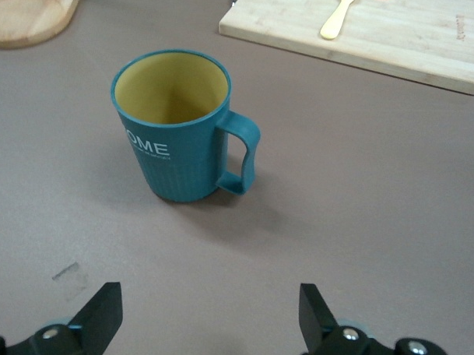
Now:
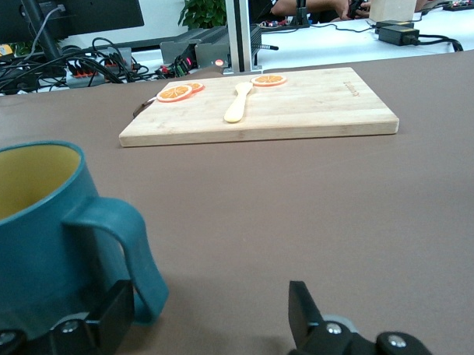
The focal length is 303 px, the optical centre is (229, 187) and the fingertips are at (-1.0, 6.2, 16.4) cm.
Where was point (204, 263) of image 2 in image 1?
[275, 163]
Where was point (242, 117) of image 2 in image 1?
[337, 36]
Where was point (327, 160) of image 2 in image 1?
[398, 105]
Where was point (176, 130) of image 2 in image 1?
[272, 32]
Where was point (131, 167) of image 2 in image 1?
[226, 59]
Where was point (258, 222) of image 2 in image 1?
[322, 144]
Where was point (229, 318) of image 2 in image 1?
[286, 206]
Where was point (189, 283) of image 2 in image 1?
[262, 174]
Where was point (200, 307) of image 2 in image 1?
[268, 192]
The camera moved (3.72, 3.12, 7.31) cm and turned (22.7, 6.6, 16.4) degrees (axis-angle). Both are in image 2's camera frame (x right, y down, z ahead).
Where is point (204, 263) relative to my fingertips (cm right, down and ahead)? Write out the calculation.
Match in image 1: (275, 163)
Lens distortion: small
With the camera's turn undone = (275, 163) rotated by (-22.7, -6.6, -16.4) degrees = (250, 277)
Parallax in x = 250 - 204 = 46 px
Pixels from centre = 250 - 229 = 21 px
Depth = (focal length * move right - pixels from centre * move ahead) / parallax = (303 * 3.72 - 21 * 7.31) / 46 = (1127.16 - 153.51) / 46 = 973.65 / 46 = 21.2 cm
Right of the camera = (x - centre x) * depth / focal length = (204 - 229) * 21.2 / 303 = -1.7 cm
Down from the camera = (y - centre y) * depth / focal length = (263 - 187) * 21.2 / 303 = 5.3 cm
From the fingertips = (right, down, depth) - fingertips = (-1.7, 5.3, 21.2) - (-1.0, 6.2, 16.4) = (-0.7, -0.9, 4.8) cm
Would the fingertips close on that exact spot? no
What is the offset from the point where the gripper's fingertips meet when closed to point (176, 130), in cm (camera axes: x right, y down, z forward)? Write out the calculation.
Match in image 1: (272, 32)
Lens distortion: small
With the camera's turn undone = (272, 32) rotated by (-22.7, -6.6, -16.4) degrees = (210, 162)
Parallax in x = 210 - 176 = 34 px
Pixels from centre = 210 - 229 = -19 px
Depth = (focal length * move right - pixels from centre * move ahead) / parallax = (303 * 3.72 - (-19) * 7.31) / 34 = (1127.16 - (-138.89)) / 34 = 1266.05 / 34 = 37.2 cm
Right of the camera = (x - centre x) * depth / focal length = (176 - 229) * 37.2 / 303 = -6.5 cm
Down from the camera = (y - centre y) * depth / focal length = (130 - 187) * 37.2 / 303 = -7.0 cm
From the fingertips = (right, down, depth) - fingertips = (-6.5, -7.0, 37.2) - (-1.0, 6.2, 16.4) = (-5.5, -13.2, 20.8) cm
Would the fingertips close on that exact spot? no
